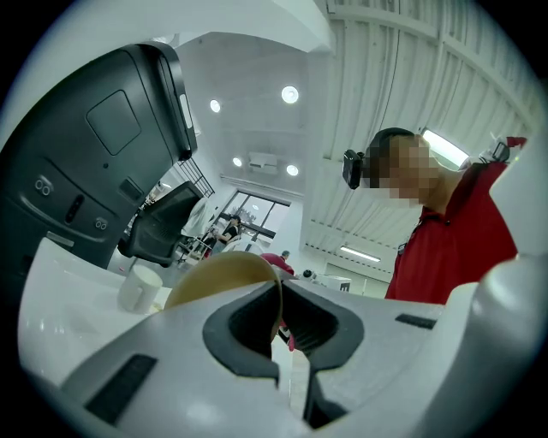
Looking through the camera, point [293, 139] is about 3518 millimeters away.
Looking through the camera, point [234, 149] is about 4896 millimeters away.
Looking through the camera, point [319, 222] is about 3172 millimeters away.
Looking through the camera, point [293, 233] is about 4703 millimeters away.
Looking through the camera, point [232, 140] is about 4557 millimeters away.
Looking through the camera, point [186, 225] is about 756 millimeters away.
